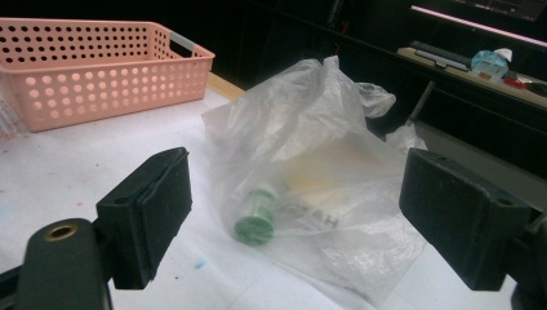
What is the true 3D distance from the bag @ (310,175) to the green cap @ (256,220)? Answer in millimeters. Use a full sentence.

distance from the bag @ (310,175) to the green cap @ (256,220) is roughly 67 mm

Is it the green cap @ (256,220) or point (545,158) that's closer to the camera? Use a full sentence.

Between the green cap @ (256,220) and point (545,158), the one more in the foreground is the green cap @ (256,220).

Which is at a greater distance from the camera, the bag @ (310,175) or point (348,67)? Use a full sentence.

Between the bag @ (310,175) and point (348,67), the greater distance from the camera belongs to point (348,67).

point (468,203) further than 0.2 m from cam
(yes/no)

no

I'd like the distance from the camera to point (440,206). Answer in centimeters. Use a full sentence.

In this image, the depth of point (440,206) is roughly 8.1 cm.

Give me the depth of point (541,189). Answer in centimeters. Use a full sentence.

Point (541,189) sits 131.7 cm from the camera.

